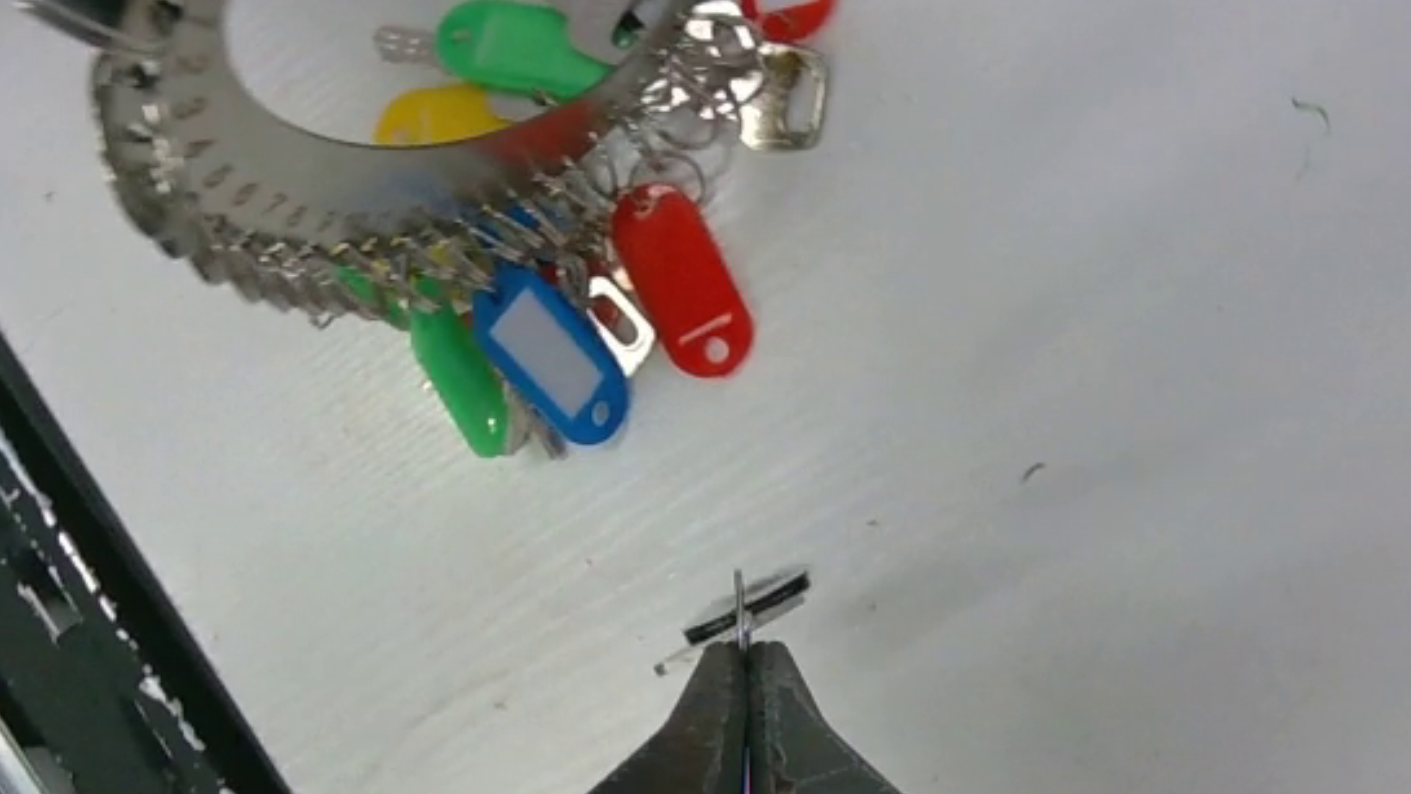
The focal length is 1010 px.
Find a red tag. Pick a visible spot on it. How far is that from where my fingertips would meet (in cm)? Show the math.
Where the fingertips would meet: at (750, 661), depth ≈ 14.9 cm
Red tag: at (686, 285), depth ≈ 24.2 cm
Forward = object depth - fingertip depth = 24.2 - 14.9 = 9.3 cm
Right of the fingertips ≈ -1.6 cm
Down from the fingertips ≈ -7.9 cm
Total distance = √(forward² + right² + down²) = √(9.3² + (-1.6)² + (-7.9)²) = 12.3 cm
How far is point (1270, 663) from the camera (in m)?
0.239
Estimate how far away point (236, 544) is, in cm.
26.6
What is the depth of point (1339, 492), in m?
0.234
